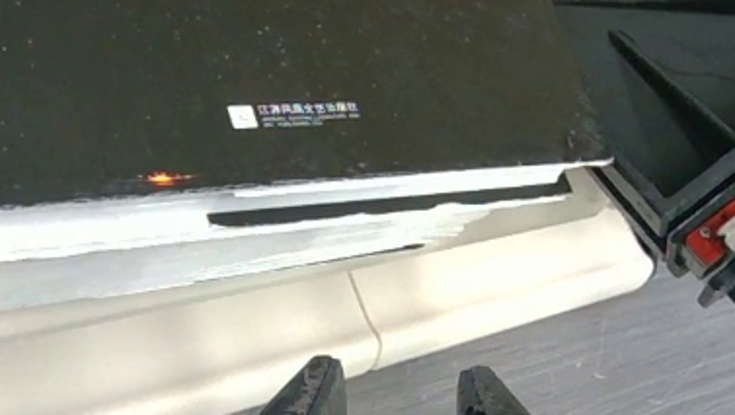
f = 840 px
Relative to the spot at [560, 164], how far back does the spot at [630, 322] sit? -> roughly 39.8 cm
Does the spot at [45, 297] or the spot at [657, 390] sit farther from the camera? -> the spot at [657, 390]
Of the two, the spot at [396, 61] and the spot at [449, 293], which is closest to the camera? -> the spot at [396, 61]
